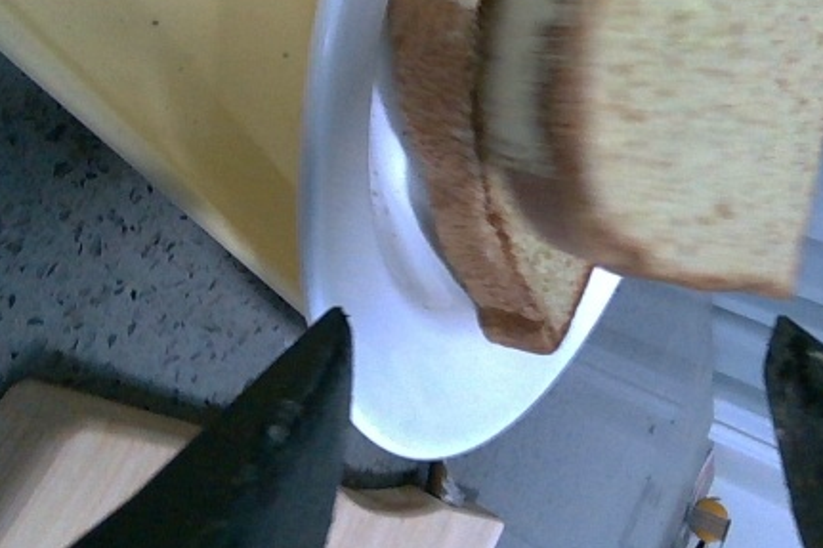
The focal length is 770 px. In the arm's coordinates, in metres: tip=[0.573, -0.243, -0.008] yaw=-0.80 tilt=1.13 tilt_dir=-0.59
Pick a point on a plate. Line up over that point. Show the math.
Plate: at (438, 390)
Going straight down, the gripper lands at: (316, 277)
Offset right in the picture ≈ 0.044 m
Offset up in the picture ≈ -0.047 m
Picture right, in the arm's axes = (cos(yaw), sin(yaw)) = (cos(-0.80), sin(-0.80)) = (0.697, -0.717)
Picture up, in the arm's axes = (-sin(yaw), cos(yaw)) = (0.717, 0.697)
Move = offset right × picture right + offset up × picture up = 0.044 × (0.697, -0.717) + (-0.047) × (0.717, 0.697) = (-0.003, -0.064) m
Target = tip + move = (0.573, -0.243) + (-0.003, -0.064) = (0.570, -0.307) m
Distance to move = √((-0.003)² + (-0.064)²) = 0.064 m
Already lined up (within 0.02 m)? 0.064 ≥ 0.02, so no
